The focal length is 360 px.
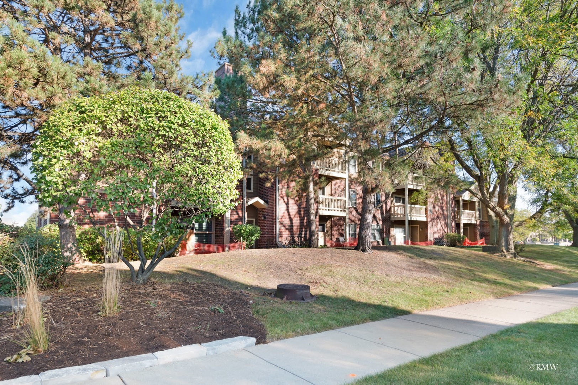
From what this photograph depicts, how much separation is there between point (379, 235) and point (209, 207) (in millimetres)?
21702

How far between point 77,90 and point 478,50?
40.3 ft

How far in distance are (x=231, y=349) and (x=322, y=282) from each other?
4926 millimetres

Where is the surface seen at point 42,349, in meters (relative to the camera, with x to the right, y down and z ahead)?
(-3.03, 1.93, 4.41)

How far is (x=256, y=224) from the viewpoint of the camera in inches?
854

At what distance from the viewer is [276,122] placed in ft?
46.5

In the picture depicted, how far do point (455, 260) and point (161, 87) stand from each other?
550 inches

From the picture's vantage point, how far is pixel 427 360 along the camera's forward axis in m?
4.75

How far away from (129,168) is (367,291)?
6343 millimetres

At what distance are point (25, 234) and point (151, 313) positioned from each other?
15.0 ft

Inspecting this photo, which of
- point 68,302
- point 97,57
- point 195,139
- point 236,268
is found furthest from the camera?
point 97,57

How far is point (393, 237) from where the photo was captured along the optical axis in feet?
93.0

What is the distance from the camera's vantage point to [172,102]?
7207mm

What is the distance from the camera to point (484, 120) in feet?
36.9

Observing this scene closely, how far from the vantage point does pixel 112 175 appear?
7.05m

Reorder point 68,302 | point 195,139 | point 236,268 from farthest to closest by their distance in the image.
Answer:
point 236,268 > point 195,139 > point 68,302

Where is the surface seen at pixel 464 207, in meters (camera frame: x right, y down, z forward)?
(18.49, 1.59, 37.75)

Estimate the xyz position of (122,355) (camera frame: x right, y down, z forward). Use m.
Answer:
(-2.12, 2.06, 4.55)

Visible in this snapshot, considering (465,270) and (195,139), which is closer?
(195,139)

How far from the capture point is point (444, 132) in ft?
39.8

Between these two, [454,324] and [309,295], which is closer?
[454,324]

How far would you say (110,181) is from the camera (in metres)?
7.30

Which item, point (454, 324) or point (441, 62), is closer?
point (454, 324)
